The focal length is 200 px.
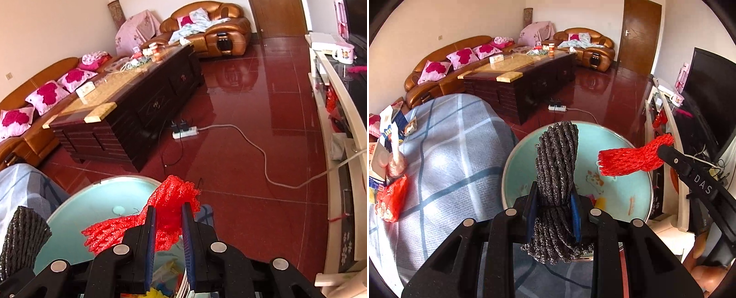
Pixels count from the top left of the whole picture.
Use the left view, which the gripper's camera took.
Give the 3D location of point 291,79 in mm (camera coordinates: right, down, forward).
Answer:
(964, -620, 1567)

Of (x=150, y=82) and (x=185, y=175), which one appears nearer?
(x=185, y=175)

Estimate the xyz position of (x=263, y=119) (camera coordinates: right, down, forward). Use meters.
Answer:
(0.519, -0.195, 1.251)

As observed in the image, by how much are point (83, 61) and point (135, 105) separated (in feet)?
6.612

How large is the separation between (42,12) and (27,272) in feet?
12.553

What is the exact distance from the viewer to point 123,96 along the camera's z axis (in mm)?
1082

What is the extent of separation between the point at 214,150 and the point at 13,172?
98.5cm

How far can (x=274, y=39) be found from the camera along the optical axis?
2.735 meters

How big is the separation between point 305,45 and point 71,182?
10.571 feet

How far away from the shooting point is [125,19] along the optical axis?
3.578 m

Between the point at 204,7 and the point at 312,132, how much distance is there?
2558 mm

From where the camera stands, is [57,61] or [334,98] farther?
[57,61]

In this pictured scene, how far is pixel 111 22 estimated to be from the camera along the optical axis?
11.274ft

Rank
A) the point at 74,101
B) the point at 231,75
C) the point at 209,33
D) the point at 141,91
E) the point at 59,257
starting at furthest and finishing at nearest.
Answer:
the point at 209,33 → the point at 231,75 → the point at 74,101 → the point at 141,91 → the point at 59,257

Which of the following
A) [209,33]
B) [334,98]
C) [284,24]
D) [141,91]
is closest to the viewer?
[334,98]

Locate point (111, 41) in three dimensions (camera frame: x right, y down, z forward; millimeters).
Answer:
(-1367, -2146, 3450)

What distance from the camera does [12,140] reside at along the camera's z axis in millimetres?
1512

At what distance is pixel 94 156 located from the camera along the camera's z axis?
1.326m

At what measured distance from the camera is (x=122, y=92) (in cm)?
110.8

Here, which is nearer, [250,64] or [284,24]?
[250,64]

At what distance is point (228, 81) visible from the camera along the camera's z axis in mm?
1850

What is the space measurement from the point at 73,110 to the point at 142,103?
1.627 feet

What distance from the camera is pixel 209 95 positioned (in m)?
1.717
